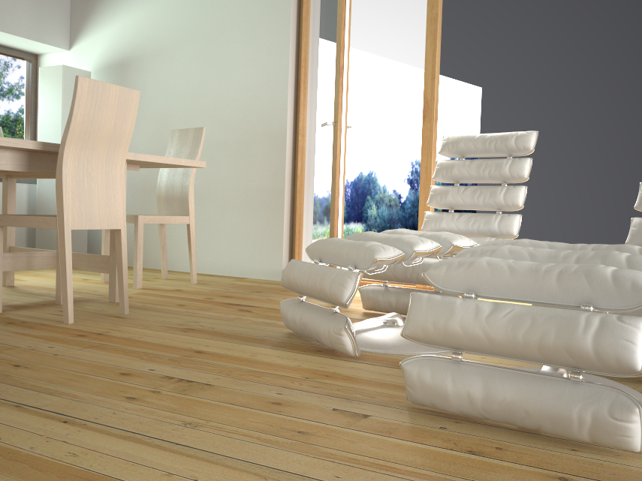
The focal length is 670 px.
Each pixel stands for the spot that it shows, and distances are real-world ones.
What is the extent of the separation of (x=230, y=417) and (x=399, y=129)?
25465 mm

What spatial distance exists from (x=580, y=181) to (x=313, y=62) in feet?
5.96

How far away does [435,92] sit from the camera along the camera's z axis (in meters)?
4.23

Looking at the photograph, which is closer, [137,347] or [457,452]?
[457,452]

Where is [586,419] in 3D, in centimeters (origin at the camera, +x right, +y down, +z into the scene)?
(56, 38, 143)

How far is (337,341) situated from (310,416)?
0.64m

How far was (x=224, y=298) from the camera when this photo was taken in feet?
12.0

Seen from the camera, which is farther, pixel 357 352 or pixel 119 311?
pixel 119 311

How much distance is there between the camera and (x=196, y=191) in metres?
4.98

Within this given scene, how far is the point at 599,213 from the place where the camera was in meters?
3.80

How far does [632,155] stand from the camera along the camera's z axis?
3.72 metres

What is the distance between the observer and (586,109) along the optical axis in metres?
3.82

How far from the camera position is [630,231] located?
2746 mm

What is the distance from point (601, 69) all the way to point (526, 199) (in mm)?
830

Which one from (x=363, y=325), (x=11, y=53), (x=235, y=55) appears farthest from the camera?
(x=11, y=53)

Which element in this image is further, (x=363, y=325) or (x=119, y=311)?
(x=119, y=311)

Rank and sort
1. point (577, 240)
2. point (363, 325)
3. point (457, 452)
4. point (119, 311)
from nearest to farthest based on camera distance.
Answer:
point (457, 452) < point (363, 325) < point (119, 311) < point (577, 240)

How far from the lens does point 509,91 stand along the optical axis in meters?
4.02

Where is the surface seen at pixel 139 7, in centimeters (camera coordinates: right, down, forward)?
(-144, -184, 521)

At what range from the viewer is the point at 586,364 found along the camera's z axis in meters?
1.45

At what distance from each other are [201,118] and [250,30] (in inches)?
29.0

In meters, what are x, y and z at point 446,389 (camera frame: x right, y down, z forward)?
(0.30, 0.36, 1.61)

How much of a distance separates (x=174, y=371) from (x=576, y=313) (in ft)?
3.82
